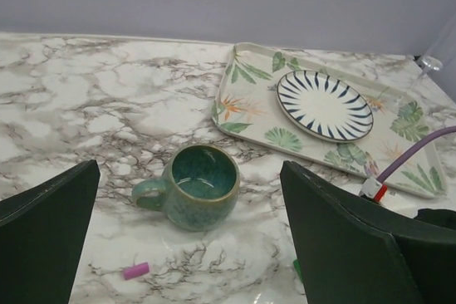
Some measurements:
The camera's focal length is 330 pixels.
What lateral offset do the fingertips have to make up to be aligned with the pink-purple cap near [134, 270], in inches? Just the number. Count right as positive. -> -3.0
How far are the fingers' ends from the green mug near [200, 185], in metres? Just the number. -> 0.344
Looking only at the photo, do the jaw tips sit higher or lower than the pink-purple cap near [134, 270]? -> higher
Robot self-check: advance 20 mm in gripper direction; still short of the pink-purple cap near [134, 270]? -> yep
